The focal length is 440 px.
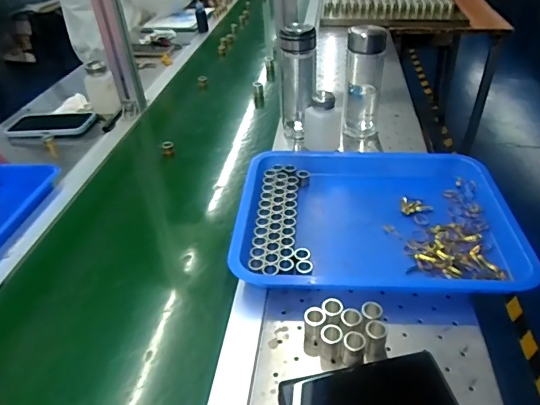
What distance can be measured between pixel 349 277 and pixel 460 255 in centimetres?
14.9

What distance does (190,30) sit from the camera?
1.445 metres

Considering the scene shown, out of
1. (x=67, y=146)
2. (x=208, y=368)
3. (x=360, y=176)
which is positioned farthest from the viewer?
(x=67, y=146)

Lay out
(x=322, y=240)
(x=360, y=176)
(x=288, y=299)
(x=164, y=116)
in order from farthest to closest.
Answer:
(x=164, y=116) → (x=360, y=176) → (x=322, y=240) → (x=288, y=299)

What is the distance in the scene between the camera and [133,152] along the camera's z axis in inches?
39.95

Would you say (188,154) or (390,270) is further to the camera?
(188,154)

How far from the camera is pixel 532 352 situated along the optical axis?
1221 mm

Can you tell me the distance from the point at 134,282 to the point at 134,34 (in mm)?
1211

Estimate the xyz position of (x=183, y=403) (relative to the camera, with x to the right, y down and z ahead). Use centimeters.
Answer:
(-8.5, 19.8, 43.6)

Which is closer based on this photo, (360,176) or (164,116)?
(360,176)

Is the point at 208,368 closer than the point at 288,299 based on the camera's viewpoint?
Yes

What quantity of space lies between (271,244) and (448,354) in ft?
0.800

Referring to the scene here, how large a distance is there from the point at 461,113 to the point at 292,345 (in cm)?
220.4

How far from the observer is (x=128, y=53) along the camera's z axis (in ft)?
2.899

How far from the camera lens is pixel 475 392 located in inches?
16.42

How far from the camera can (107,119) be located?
0.948 m

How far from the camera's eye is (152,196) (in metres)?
1.057

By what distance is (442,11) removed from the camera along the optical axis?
60.56 inches

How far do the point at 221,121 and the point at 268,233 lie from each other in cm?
50.7

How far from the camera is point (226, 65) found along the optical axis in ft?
4.049

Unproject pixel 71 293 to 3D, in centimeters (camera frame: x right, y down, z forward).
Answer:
(-23.9, 11.0, 54.6)

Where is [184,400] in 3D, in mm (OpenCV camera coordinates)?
(-84, 196, 438)

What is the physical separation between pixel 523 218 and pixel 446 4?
3.365ft
